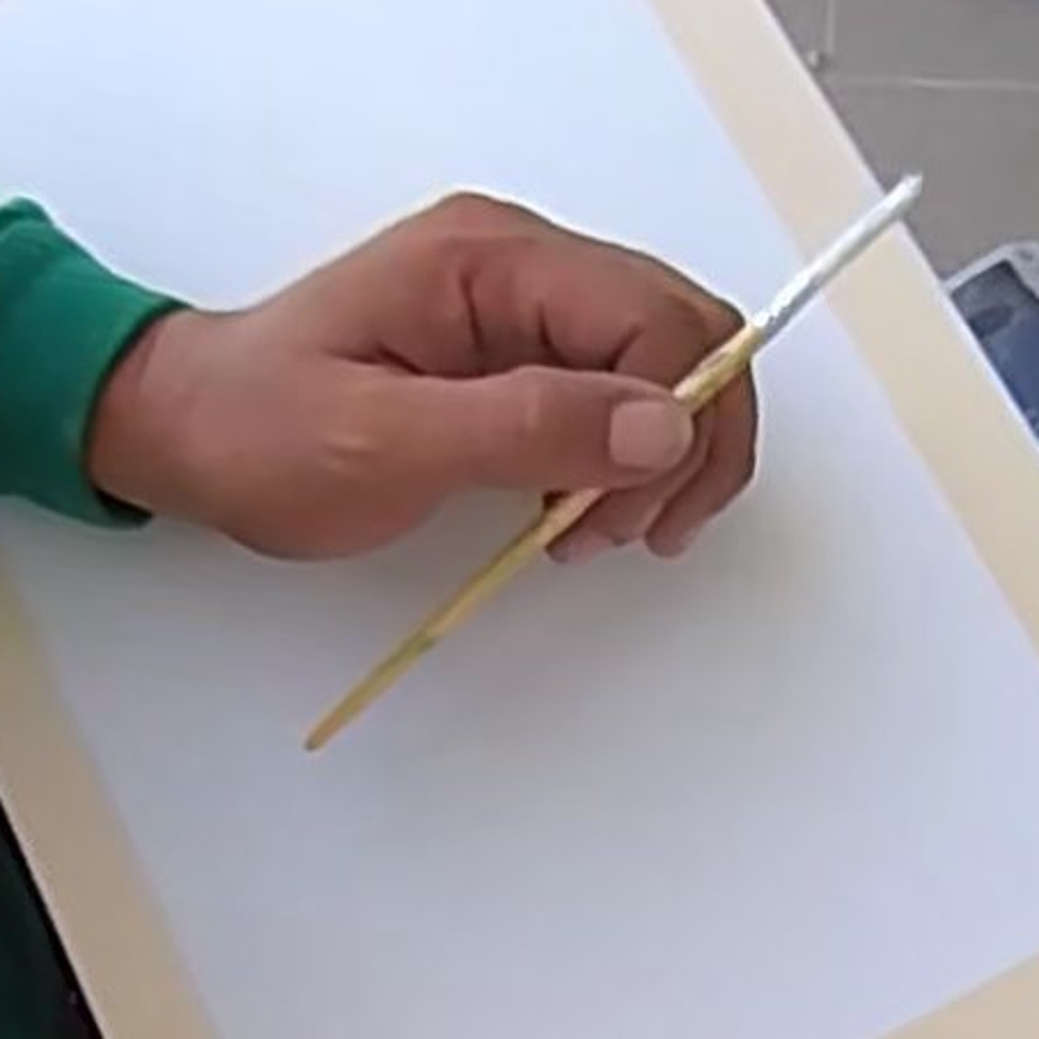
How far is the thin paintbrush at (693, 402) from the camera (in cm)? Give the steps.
Edges: (307, 753), (922, 185)
Actual span across the line of sight ~ 17.5 cm
Apparent span = sqrt((922 - 307)**2 + (753 - 185)**2) = 837 px
Focal length ~ 1700 px
Distance = focal length * actual span / apparent span = 1700 * 17.5 / 837 = 35.5 cm
